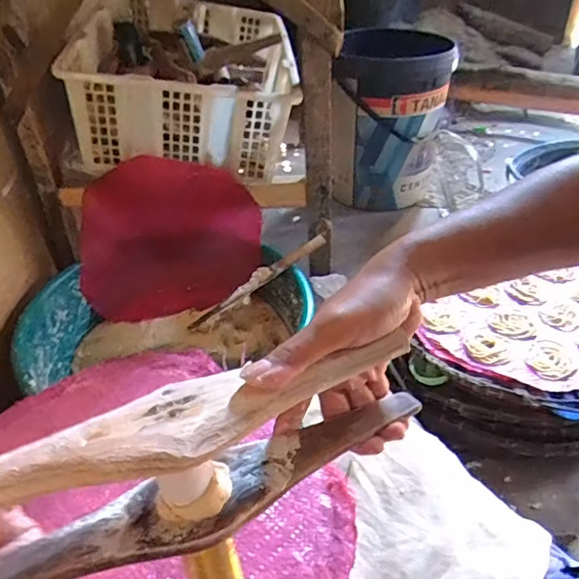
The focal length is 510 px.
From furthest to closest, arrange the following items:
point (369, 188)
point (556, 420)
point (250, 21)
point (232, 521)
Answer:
point (369, 188)
point (250, 21)
point (556, 420)
point (232, 521)

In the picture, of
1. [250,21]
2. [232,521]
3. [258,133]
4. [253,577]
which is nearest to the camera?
[232,521]

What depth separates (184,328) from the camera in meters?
0.87

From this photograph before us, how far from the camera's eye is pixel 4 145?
0.83 metres

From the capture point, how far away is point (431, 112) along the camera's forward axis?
48.23 inches

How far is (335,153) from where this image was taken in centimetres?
128.8

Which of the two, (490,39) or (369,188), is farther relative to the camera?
(490,39)

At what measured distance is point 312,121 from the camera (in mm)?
854

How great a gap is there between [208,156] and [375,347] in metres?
0.63

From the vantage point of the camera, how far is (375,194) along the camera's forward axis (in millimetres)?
1371

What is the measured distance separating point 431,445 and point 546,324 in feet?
1.00

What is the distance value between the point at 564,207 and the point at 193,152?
634 millimetres

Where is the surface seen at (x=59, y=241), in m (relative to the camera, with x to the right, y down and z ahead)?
(-0.427, -0.089, 0.952)

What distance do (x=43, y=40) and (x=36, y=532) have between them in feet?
2.42

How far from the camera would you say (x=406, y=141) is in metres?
1.24

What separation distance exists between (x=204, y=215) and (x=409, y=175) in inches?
25.07

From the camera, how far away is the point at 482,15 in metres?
2.39

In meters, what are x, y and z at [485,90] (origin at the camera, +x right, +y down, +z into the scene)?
(0.703, -0.714, 1.841)

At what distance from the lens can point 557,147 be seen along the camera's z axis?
4.230 ft

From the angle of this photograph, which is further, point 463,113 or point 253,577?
point 463,113

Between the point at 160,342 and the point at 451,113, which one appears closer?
the point at 160,342

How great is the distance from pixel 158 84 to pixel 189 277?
33.3 centimetres

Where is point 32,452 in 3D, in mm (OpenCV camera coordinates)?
(-132, 83, 263)
